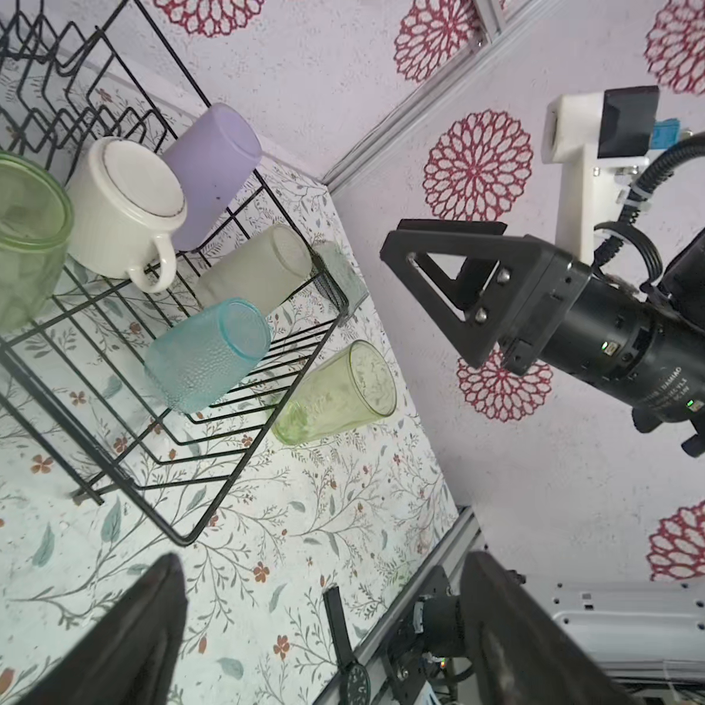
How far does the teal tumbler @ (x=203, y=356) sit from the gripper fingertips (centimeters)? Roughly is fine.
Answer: 25 cm
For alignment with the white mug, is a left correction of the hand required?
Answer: yes
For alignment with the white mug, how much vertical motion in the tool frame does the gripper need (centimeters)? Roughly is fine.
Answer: up by 5 cm
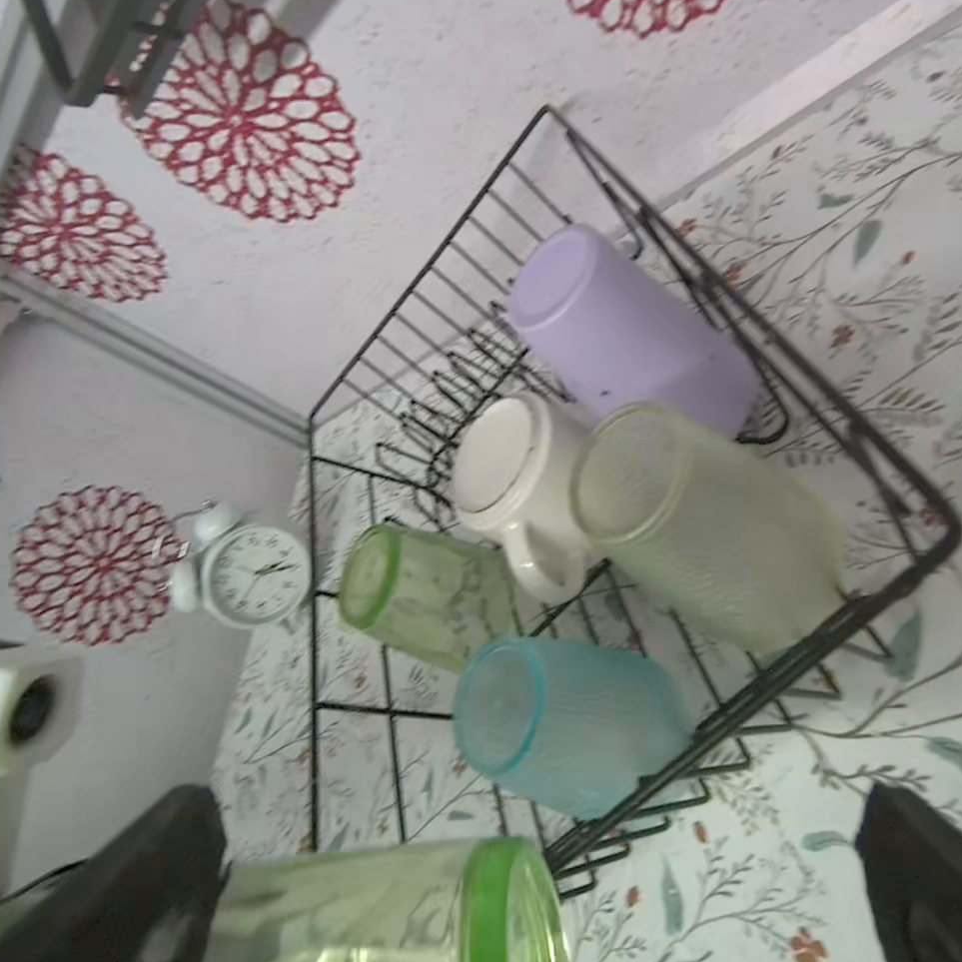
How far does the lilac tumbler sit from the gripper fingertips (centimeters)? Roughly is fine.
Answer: 26 cm
